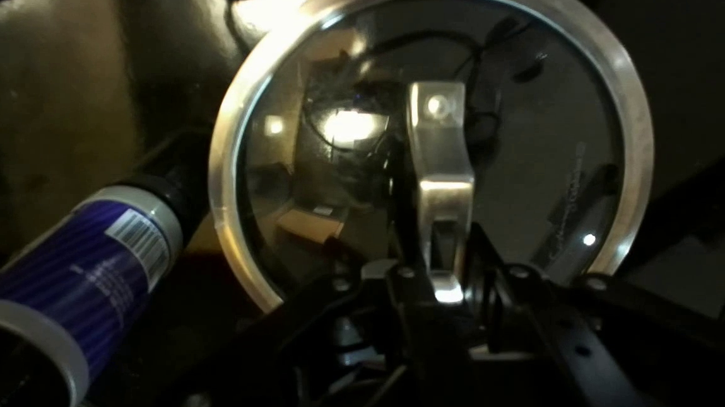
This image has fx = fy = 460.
Estimate the camera's range to the surface at x=82, y=344. Reply in plain English.

The z-distance from the camera to the surface at x=82, y=344 is 0.132 metres.

Distance of the purple bottle located at x=101, y=273 relative to the lid located at x=529, y=172? Reply in plain English.

The distance from the lid located at x=529, y=172 to the purple bottle located at x=101, y=273 is 0.166 metres.

Estimate the camera's range to the lid located at x=529, y=172. Reply in plain English.

Measured from the camera, the lid located at x=529, y=172 is 0.196 metres away.

